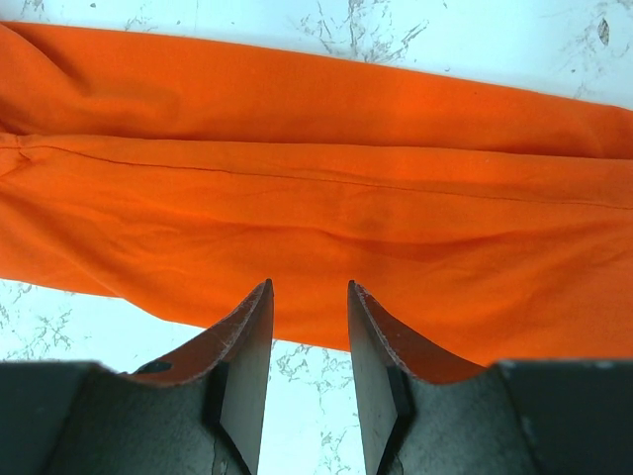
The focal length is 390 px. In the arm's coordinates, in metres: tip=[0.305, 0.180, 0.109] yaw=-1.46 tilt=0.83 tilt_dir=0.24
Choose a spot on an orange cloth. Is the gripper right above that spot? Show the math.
Orange cloth: at (473, 202)
Where the gripper would land: (330, 267)
Error right in the picture: about 0.078 m
Error up in the picture: about 0.038 m
Picture right, in the arm's axes = (cos(yaw), sin(yaw)) = (cos(-1.46), sin(-1.46)) = (0.111, -0.994)
Picture up, in the arm's axes = (-sin(yaw), cos(yaw)) = (0.994, 0.111)
Move = error right * picture right + error up * picture up = 0.078 * (0.111, -0.994) + 0.038 * (0.994, 0.111) = (0.046, -0.073) m
Goal = tip + move = (0.305, 0.180) + (0.046, -0.073) = (0.351, 0.107) m
Length of the move = sqrt(0.046^2 + (-0.073)^2) = 0.086 m
Lined up (within 0.02 m)? 0.086 >= 0.02, so no
